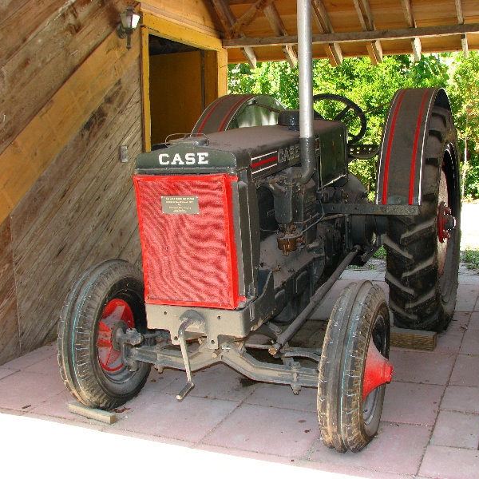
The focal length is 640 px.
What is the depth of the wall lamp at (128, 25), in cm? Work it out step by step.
Edges: (138, 12), (126, 48)
Real size ≈ 31.3 cm
Apparent size = √((138 - 126)² + (48 - 12)²) = 38 px
Distance = focal length × real size / apparent size = 640 × 31.3 / 38 = 527.2 cm
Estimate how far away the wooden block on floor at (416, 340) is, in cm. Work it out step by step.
Edges: (390, 337), (436, 343)
Real size ≈ 32.6 cm
Apparent size = √((436 - 390)² + (343 - 337)²) = 46 px
Distance = focal length × real size / apparent size = 640 × 32.6 / 46 = 453.6 cm
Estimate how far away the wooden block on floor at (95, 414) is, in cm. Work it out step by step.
Edges: (68, 407), (116, 419)
Real size ≈ 27.3 cm
Apparent size = √((116 - 68)² + (419 - 407)²) = 49 px
Distance = focal length × real size / apparent size = 640 × 27.3 / 49 = 356.6 cm
